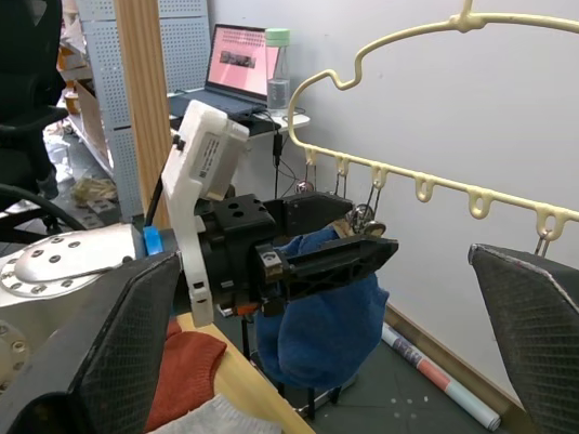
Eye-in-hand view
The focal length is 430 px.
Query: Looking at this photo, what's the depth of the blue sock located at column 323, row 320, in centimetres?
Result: Roughly 33.0 centimetres from the viewpoint.
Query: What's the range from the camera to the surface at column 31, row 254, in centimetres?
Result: Looks like 20.2 centimetres.
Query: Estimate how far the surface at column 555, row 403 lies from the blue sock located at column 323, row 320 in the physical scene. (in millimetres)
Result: Close to 261 millimetres.
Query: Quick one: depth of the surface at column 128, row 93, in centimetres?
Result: Roughly 50.0 centimetres.
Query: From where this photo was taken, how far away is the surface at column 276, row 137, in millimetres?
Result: Roughly 1174 millimetres from the viewpoint.
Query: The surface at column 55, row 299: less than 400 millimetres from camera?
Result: Yes
